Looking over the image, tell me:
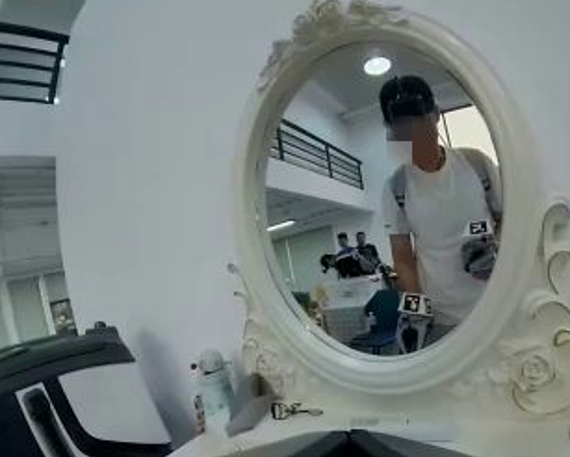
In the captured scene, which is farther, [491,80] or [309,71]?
[309,71]

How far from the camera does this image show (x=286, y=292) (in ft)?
1.916

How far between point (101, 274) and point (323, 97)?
122.9cm

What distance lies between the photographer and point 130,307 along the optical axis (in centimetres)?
102.8

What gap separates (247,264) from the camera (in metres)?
0.587

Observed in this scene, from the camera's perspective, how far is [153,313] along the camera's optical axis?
0.903m

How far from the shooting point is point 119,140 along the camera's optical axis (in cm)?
104.1

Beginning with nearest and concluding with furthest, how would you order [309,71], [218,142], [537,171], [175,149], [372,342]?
[537,171], [372,342], [309,71], [218,142], [175,149]

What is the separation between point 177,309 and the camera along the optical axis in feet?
2.615

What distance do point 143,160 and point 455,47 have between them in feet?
2.860

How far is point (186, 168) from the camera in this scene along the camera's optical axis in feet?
2.424

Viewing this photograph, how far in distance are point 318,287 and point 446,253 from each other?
25.4 cm

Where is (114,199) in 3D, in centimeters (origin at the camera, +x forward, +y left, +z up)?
(107.7, 65.8, 13.1)

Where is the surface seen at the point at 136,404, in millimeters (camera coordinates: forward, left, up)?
(714, 470, -484)

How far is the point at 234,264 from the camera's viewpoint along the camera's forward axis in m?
0.617

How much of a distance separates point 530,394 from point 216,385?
64.3 cm

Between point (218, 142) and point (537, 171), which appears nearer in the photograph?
point (537, 171)

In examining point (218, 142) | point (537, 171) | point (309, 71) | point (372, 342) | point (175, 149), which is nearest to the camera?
point (537, 171)

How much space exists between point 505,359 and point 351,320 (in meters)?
0.278

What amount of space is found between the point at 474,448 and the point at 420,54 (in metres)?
0.608

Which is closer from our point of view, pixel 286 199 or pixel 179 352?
pixel 286 199

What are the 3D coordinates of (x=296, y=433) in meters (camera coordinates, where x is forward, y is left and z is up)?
(0.413, -0.004, -0.356)

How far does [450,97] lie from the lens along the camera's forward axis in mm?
386
